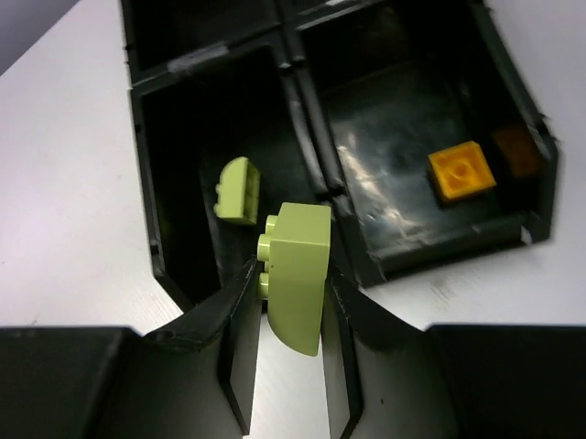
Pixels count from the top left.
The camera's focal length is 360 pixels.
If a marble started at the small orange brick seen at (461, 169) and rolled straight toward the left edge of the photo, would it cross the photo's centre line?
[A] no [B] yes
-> B
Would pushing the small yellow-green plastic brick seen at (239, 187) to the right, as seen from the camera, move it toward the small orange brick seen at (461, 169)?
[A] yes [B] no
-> A
